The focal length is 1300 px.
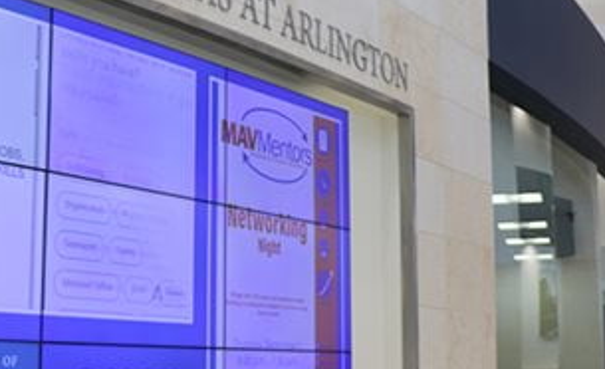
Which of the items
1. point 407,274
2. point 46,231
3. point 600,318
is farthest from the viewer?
point 600,318

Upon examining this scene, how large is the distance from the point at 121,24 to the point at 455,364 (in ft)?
9.80

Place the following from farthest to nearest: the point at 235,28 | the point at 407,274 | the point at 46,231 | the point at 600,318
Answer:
the point at 600,318, the point at 407,274, the point at 235,28, the point at 46,231

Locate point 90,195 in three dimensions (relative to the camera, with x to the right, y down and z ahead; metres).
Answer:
(-0.71, 0.04, 4.33)

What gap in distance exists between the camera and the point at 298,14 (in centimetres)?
560

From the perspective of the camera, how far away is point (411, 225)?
20.8 feet

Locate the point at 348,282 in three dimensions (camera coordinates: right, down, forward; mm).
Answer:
(204, 441, 5871)

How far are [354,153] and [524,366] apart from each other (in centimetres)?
265

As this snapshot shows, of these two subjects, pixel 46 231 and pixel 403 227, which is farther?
pixel 403 227

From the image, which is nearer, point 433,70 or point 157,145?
point 157,145

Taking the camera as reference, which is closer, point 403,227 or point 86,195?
point 86,195

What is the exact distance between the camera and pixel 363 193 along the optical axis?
6232 millimetres

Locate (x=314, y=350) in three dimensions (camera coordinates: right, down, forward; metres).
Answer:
(0.05, 0.71, 5.58)

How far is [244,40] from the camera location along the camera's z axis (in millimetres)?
5170

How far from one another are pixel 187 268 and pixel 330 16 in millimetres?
1608

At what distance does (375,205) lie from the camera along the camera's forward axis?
6323 mm

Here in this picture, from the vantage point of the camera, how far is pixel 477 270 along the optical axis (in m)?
7.20

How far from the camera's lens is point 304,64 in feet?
18.3

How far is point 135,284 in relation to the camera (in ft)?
14.8

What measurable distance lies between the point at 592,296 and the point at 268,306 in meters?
6.01

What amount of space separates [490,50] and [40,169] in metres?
4.15

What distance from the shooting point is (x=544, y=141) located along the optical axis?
9.18 m

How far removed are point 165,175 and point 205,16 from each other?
0.67m
